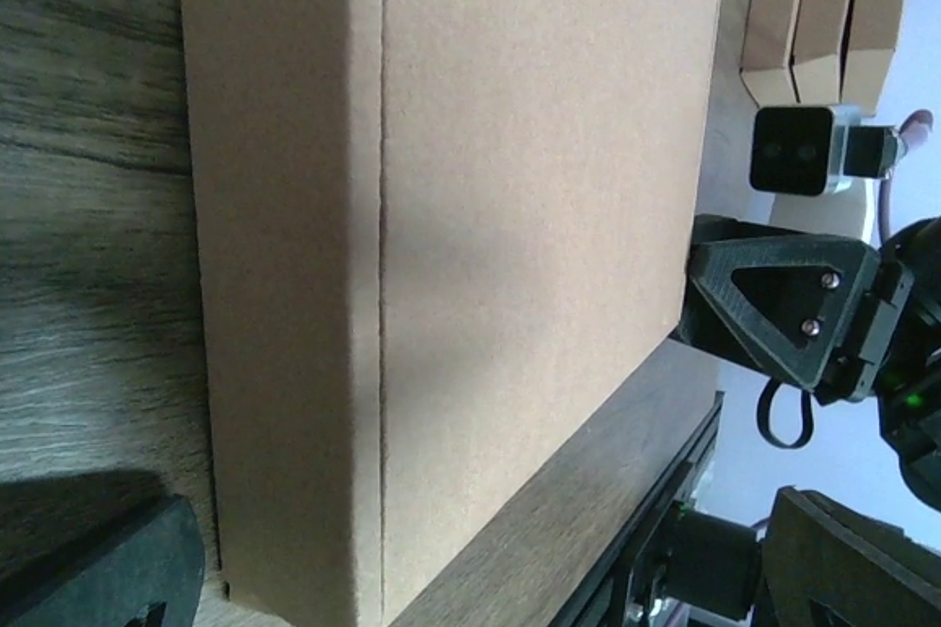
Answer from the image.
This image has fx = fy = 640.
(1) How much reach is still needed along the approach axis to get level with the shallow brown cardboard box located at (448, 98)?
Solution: About 2.1 centimeters
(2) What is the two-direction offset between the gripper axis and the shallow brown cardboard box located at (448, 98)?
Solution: Left: 0.5 centimeters, up: 5.9 centimeters
